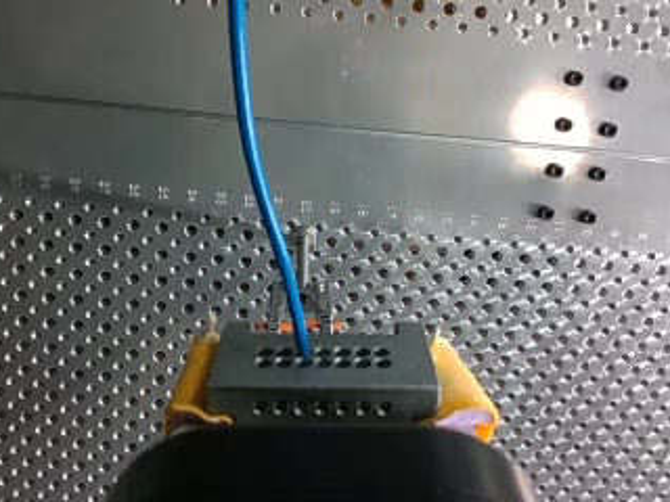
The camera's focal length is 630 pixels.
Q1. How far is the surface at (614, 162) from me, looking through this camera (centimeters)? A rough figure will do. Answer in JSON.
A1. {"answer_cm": 44}

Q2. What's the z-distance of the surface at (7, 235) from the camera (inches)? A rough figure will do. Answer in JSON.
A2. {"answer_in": 17}

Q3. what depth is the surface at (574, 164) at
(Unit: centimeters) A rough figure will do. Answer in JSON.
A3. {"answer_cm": 44}

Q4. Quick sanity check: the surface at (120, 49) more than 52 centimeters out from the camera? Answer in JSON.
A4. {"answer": false}

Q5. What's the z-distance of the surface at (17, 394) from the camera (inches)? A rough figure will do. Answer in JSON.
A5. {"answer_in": 19}

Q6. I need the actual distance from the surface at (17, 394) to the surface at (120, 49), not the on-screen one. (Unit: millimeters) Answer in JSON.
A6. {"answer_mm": 268}

